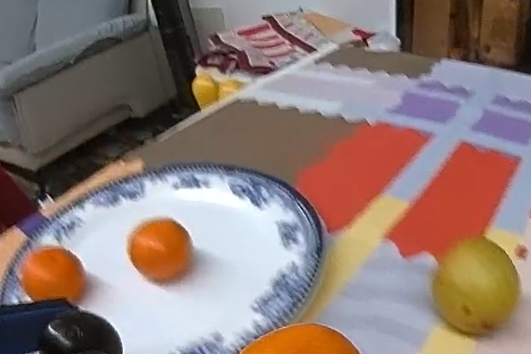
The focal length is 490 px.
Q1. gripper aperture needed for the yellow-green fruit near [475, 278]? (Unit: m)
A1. Approx. 0.046m.

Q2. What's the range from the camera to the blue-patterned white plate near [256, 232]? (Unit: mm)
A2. Approx. 323mm.

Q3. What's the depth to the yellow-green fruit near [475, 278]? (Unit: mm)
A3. Approx. 226mm.

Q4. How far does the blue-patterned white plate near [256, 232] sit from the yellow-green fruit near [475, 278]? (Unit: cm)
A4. Approx. 15.1cm.

